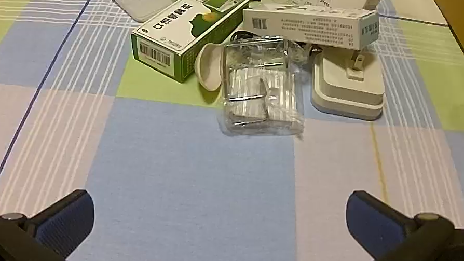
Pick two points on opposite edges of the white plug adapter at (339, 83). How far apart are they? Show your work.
Real span ≈ 6.2 cm
Edge pixels: (311, 81), (384, 87)
Span in the image = √((384 − 311)² + (87 − 81)²) = 73 px
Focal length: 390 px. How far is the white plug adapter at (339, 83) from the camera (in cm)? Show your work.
Depth = focal length × real span ÷ span in the image = 390 × 6.2 ÷ 73 = 33.1 cm
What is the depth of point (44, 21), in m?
0.38
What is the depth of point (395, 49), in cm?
38.9
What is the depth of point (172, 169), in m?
0.27
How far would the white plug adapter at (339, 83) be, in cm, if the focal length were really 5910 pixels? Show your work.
Depth = focal length × real span ÷ span in the image = 5910 × 6.2 ÷ 73 = 501.9 cm
